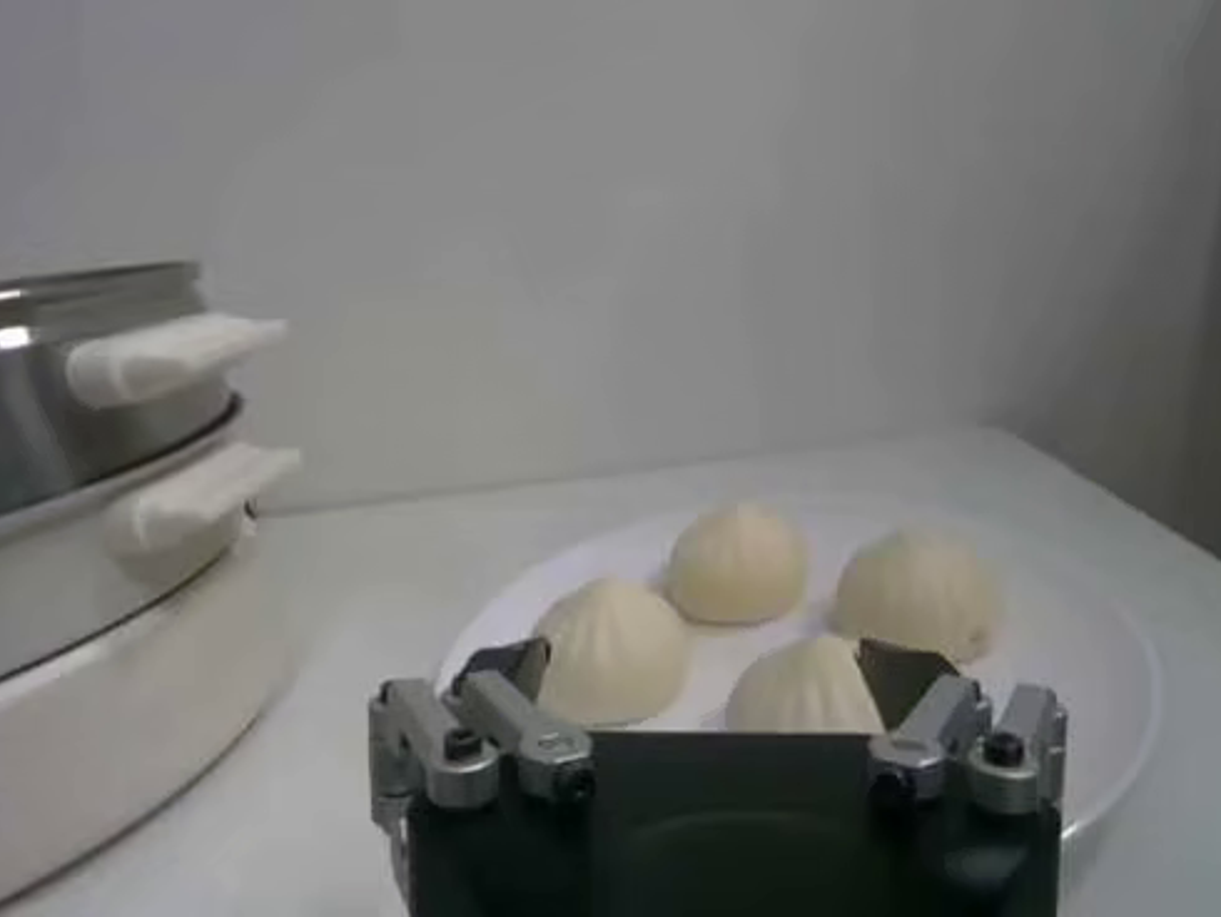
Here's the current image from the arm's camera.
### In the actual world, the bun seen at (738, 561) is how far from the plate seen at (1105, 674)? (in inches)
6.9 in

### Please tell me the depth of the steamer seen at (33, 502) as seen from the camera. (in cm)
29.5 cm

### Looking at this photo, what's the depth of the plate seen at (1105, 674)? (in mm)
357 mm

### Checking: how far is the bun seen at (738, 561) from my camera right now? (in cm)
43.1 cm

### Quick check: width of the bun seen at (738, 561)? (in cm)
7.5 cm

